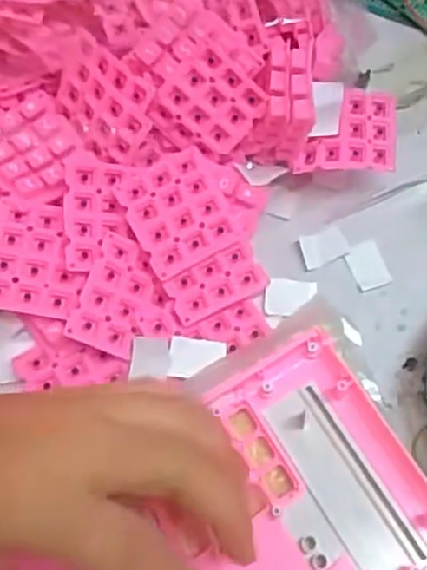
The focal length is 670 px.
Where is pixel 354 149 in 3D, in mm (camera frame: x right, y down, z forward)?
(79, -76, 364)

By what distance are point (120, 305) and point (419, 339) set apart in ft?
0.528

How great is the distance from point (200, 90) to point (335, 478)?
0.699 feet

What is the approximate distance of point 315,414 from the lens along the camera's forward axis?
31.8cm

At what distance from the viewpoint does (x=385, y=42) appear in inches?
16.77

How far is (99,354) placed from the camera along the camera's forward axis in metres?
0.359

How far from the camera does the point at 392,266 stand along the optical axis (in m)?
0.374

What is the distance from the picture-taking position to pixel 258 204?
375 mm

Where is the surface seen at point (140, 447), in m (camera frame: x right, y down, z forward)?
(-0.025, 0.057, 0.247)

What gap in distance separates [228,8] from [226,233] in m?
0.127

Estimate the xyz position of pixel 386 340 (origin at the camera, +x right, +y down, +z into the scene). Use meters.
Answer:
(0.095, 0.030, 0.361)

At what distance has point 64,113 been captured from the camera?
382 millimetres

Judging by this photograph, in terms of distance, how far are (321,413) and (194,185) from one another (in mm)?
138

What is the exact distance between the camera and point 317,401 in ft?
1.050

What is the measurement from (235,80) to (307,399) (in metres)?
0.174

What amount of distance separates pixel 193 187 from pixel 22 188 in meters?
0.090

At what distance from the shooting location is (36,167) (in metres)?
0.373

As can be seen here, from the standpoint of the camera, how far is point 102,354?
1.175 feet
